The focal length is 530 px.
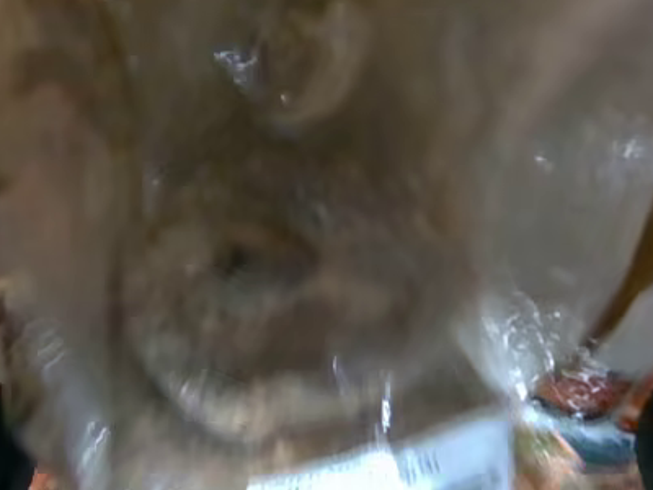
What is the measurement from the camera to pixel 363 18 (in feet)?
0.295

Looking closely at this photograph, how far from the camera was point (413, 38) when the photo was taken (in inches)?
3.56

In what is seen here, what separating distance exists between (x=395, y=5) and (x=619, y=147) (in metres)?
0.047

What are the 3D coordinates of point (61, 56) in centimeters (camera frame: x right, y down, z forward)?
(-4.9, -3.5, 10.0)

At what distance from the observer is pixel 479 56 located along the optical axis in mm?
90

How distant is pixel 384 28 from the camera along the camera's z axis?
0.296 ft

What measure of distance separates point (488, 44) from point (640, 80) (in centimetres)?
2.7

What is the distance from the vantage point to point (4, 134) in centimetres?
11.1

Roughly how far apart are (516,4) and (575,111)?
0.84 inches

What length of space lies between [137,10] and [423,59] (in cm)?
5.1

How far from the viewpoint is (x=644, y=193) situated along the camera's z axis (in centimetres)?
9.3

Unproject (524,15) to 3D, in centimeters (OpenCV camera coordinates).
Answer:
(3.4, -3.9, 8.8)

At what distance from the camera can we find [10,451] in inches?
3.48

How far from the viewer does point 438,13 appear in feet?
0.292

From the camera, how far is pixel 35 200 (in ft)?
0.361

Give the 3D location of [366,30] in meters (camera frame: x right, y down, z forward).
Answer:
(0.007, -0.037, 0.090)
